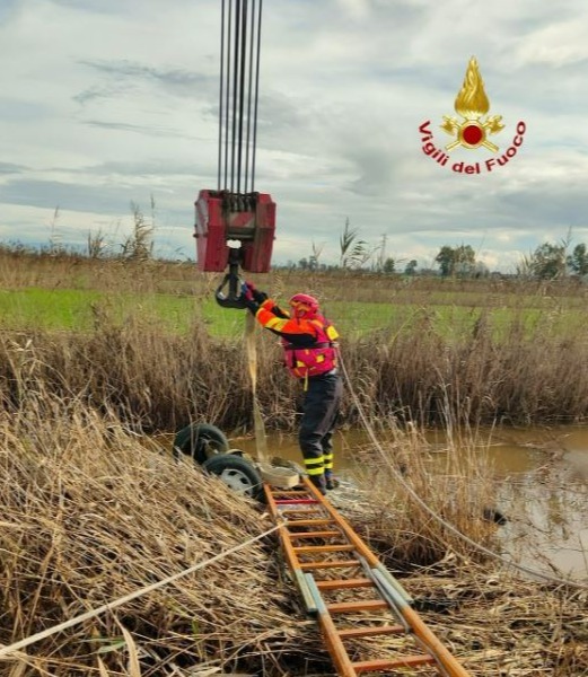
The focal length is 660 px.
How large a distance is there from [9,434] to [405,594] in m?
2.27

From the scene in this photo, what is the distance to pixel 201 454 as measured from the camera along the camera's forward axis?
19.3 ft

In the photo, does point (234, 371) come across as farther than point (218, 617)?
Yes

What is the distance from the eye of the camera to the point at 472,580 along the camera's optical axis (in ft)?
13.6

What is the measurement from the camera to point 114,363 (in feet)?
25.9

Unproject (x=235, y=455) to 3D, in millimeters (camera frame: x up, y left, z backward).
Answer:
(-972, 488, -5477)

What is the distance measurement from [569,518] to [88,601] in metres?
4.45

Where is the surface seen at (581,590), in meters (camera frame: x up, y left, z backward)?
(-1.53, -1.75, -4.00)

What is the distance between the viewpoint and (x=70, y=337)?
8.11 m

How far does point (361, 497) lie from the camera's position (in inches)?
229

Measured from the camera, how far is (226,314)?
12109 millimetres

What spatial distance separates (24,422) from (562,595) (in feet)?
11.3

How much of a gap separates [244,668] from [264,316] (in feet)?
9.27

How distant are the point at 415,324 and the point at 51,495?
6.75 m

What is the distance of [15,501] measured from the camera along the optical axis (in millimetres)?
3299

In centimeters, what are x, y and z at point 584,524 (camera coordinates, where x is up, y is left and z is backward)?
(-160, -250, -568)

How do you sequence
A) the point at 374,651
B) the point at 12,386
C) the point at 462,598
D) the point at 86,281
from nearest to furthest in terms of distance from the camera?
the point at 374,651
the point at 462,598
the point at 12,386
the point at 86,281

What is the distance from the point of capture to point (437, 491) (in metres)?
4.66

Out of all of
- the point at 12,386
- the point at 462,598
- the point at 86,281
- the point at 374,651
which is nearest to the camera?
the point at 374,651

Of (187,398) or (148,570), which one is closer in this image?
(148,570)

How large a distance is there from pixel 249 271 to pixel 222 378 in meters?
3.78

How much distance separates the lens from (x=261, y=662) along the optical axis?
309 cm

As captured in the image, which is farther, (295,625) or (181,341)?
(181,341)
